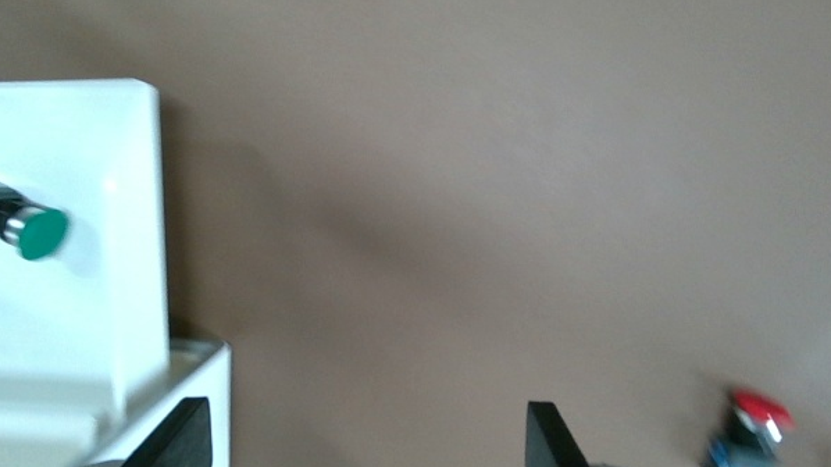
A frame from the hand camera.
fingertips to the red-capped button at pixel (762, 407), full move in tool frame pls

right: 28.7 centimetres, down: 11.5 centimetres, forward: 23.5 centimetres

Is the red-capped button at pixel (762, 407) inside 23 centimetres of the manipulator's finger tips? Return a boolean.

false

